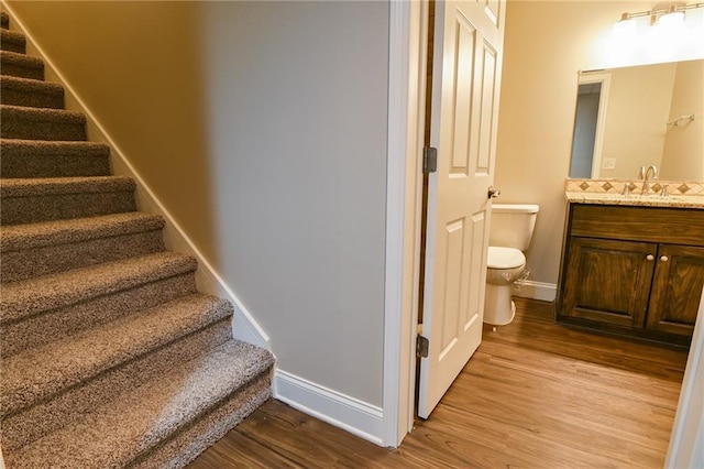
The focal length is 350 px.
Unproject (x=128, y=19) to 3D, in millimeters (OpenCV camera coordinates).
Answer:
(-1071, -1028, 1684)

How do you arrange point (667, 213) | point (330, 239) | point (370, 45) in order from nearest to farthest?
point (370, 45), point (330, 239), point (667, 213)

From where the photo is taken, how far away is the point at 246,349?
1572 millimetres

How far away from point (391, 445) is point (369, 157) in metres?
1.04

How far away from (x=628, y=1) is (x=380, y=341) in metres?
2.59

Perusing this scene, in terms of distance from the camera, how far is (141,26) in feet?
5.38

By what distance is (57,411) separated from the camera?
1.09 m

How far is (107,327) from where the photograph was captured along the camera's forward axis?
1.38 m

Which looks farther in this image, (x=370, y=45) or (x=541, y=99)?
(x=541, y=99)

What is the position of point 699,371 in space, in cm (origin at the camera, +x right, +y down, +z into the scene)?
(84, 33, 85)

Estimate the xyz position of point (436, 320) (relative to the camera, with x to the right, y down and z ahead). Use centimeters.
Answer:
(33, 33, 136)

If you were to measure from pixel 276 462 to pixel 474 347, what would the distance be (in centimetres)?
117

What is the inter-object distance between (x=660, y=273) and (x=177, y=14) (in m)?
2.71

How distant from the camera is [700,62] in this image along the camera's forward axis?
2068 millimetres

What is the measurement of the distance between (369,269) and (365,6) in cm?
83

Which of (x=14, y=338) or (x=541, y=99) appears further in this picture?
(x=541, y=99)

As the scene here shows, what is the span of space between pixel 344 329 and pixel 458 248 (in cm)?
58

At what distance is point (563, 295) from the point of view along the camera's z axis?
2166mm

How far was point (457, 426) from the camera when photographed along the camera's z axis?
1396mm

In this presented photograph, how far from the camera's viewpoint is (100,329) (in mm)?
1365

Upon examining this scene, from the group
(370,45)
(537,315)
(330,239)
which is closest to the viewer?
(370,45)

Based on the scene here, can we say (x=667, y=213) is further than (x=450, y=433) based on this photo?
Yes

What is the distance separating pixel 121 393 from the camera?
1.26 meters
